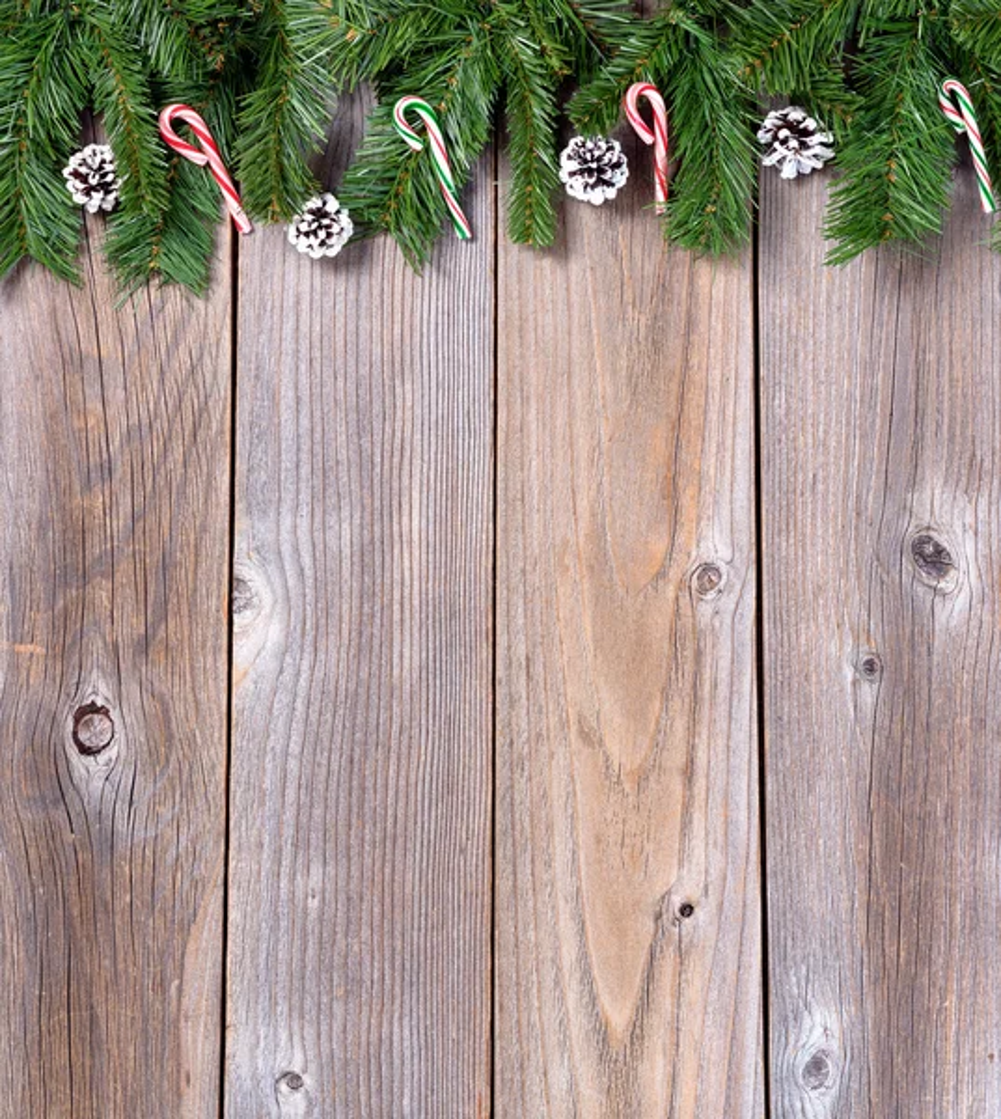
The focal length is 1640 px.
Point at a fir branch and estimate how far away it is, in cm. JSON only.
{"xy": [411, 172], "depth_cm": 84.2}
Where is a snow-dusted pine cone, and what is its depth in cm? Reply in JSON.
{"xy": [795, 142], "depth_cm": 83.9}
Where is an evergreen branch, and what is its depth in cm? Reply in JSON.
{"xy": [893, 148], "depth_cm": 81.5}
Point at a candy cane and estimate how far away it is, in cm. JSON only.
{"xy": [435, 153], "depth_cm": 82.6}
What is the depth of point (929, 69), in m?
0.817
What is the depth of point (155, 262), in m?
0.860
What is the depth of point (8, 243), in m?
0.859
